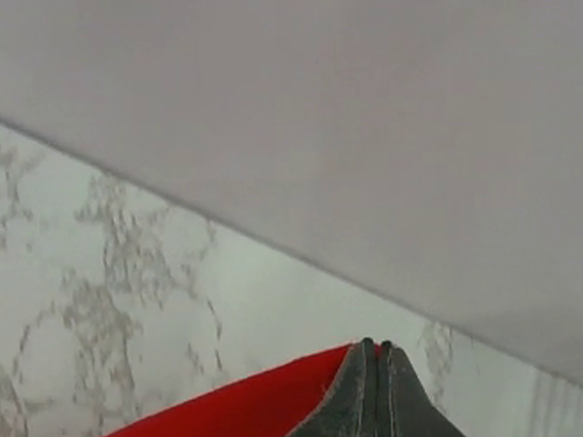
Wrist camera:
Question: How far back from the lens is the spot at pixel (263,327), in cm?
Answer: Approx. 31cm.

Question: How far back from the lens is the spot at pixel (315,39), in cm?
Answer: Approx. 20cm.

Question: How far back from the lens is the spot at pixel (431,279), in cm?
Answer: Approx. 31cm.

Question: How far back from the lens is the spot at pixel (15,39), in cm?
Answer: Approx. 24cm.

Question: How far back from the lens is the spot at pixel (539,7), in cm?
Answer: Approx. 16cm.

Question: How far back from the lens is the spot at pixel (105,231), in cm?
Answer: Approx. 29cm.

